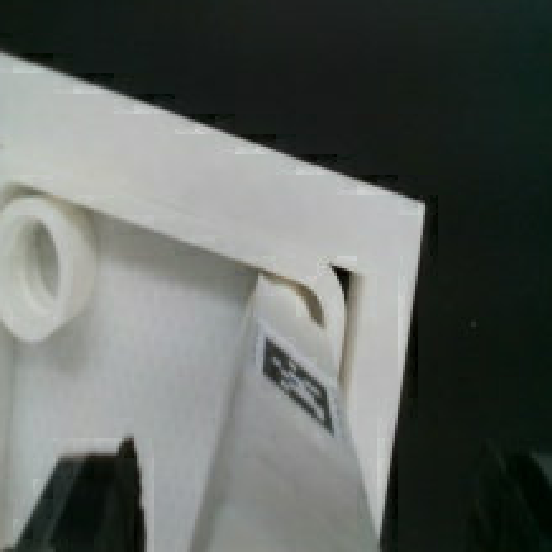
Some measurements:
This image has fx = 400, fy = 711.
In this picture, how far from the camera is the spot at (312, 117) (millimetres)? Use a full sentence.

The spot at (312, 117) lies at roughly 180 mm from the camera.

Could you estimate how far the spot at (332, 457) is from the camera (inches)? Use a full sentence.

Along the camera's viewing axis, the spot at (332, 457) is 3.5 in out.

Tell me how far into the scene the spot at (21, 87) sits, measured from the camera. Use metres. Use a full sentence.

The spot at (21, 87) has a depth from the camera of 0.152 m.

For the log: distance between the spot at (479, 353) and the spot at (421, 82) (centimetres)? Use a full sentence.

In the real scene, the spot at (479, 353) and the spot at (421, 82) are separated by 7.6 cm, point to point.

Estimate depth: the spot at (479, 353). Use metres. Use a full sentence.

The range from the camera to the spot at (479, 353) is 0.188 m.

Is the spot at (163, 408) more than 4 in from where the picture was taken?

yes

